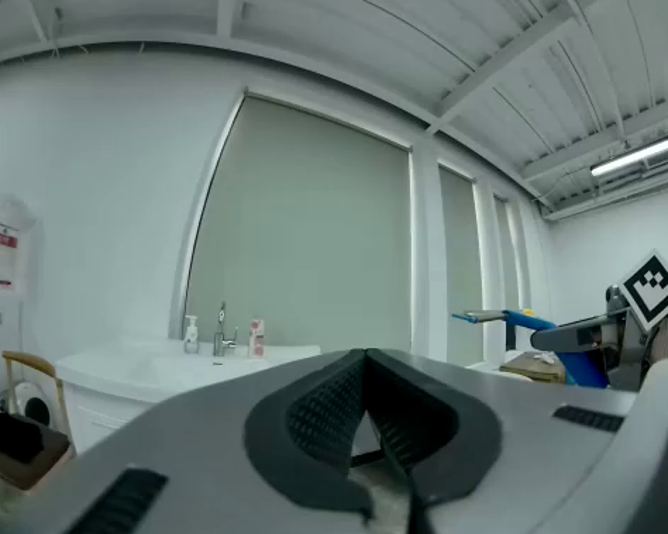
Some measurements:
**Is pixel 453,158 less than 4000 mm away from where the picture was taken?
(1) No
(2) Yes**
(2) Yes

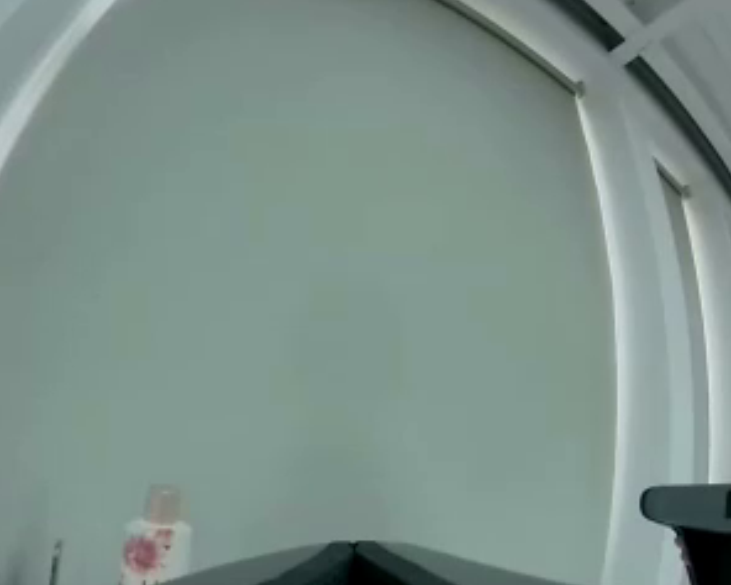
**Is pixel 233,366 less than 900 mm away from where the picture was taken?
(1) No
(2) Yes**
(2) Yes

